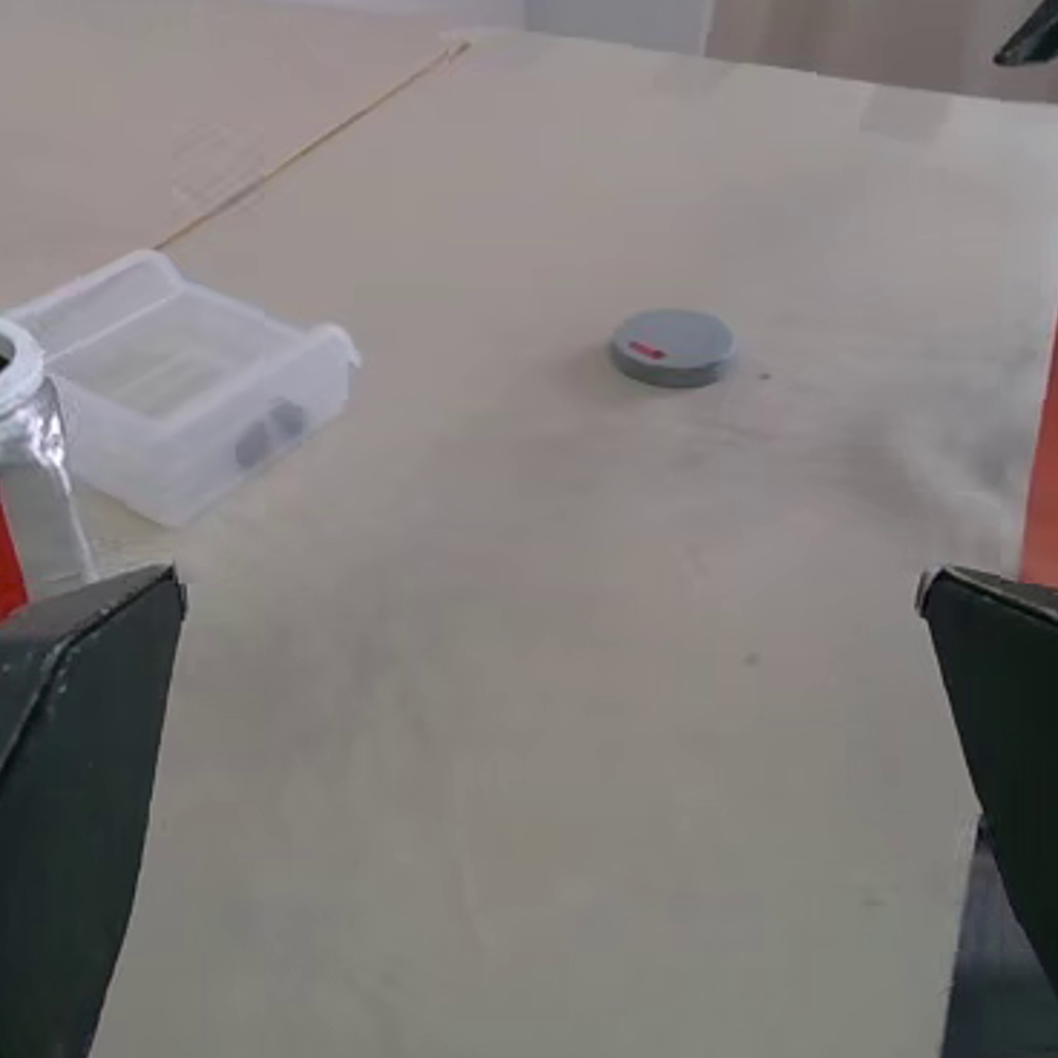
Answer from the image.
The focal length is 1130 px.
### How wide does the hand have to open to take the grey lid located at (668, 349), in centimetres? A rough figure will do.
about 5 cm

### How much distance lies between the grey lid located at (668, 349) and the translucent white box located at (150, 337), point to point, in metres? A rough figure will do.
about 0.20 m

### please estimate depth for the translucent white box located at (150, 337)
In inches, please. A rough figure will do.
about 17 in

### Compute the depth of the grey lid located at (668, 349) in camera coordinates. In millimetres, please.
about 438 mm

